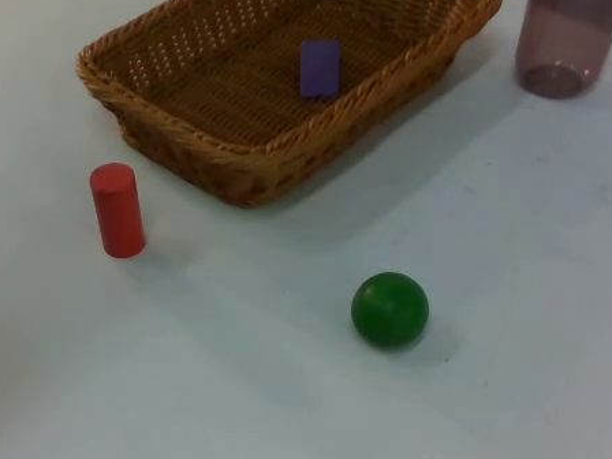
the block seen at (321, 55) len = 4.3 cm.
width (the green ball seen at (391, 305)) = 4.3 cm.
depth to the block seen at (321, 55) = 64.3 cm.
the block seen at (321, 55) width = 2.9 cm.
